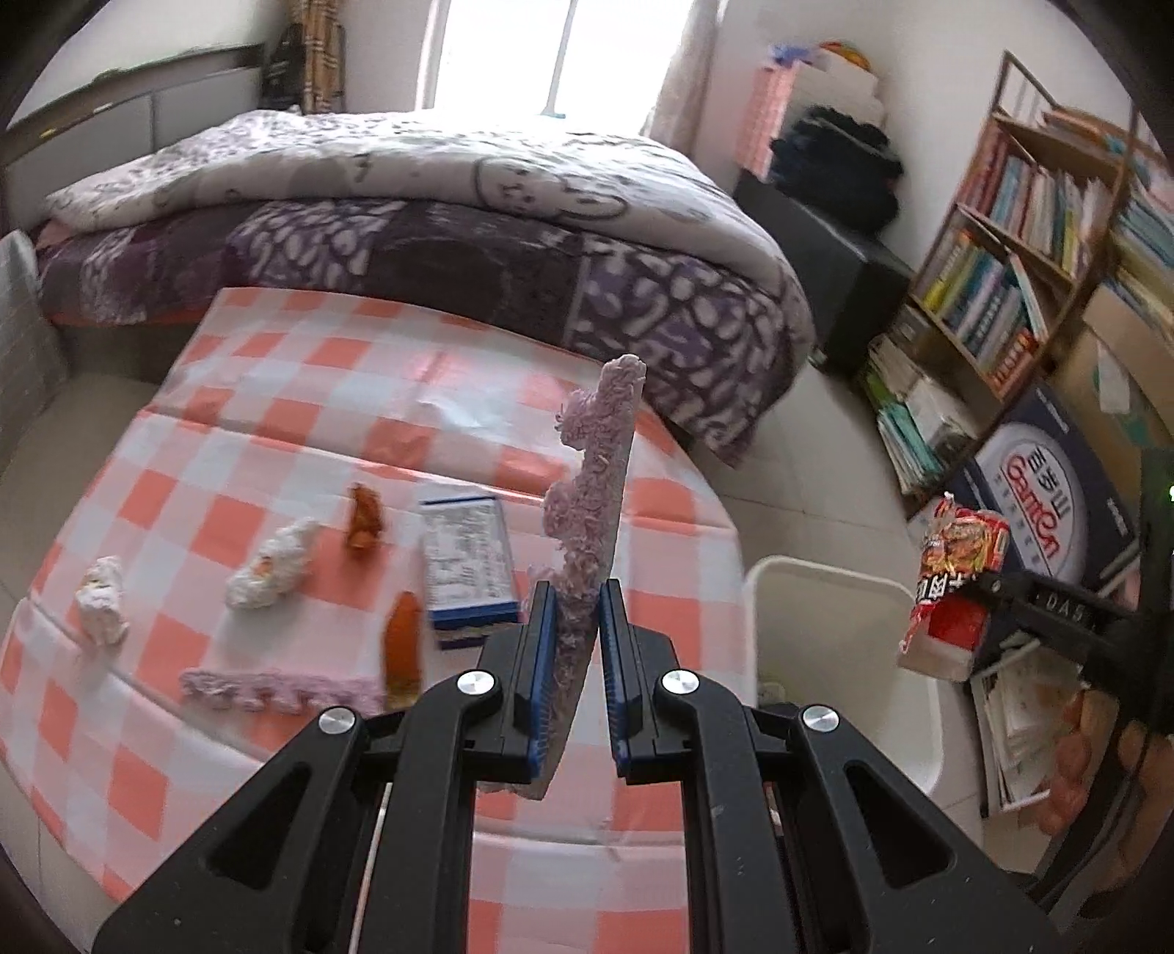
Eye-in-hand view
### I'm about to grab the blue-edged box @ (470, 597). How wide is it? Give it in m.
My estimate is 0.057 m.

### Along the viewing direction, how far away is the blue-edged box @ (470, 597)? Give it in m.
Around 0.271 m.

